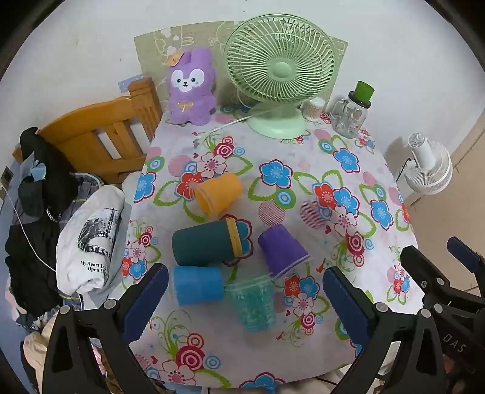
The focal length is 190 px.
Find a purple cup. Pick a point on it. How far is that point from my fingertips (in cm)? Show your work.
Where the fingertips would meet: at (244, 259), depth ≈ 13.1 cm
Purple cup: at (282, 249), depth ≈ 27.8 cm
Forward = object depth − fingertip depth = 27.8 − 13.1 = 14.7 cm
Right of the fingertips ≈ 5.8 cm
Down from the fingertips ≈ 2.4 cm
Distance = √(forward² + right² + down²) = √(14.7² + 5.8² + 2.4²) = 16.0 cm
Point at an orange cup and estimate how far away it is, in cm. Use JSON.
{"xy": [219, 194], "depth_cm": 32.4}
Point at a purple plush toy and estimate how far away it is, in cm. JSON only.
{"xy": [191, 88], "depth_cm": 39.1}
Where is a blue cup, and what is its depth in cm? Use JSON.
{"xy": [197, 285], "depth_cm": 25.0}
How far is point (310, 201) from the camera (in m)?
0.39
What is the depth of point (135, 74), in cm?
38.0
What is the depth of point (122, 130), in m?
0.52
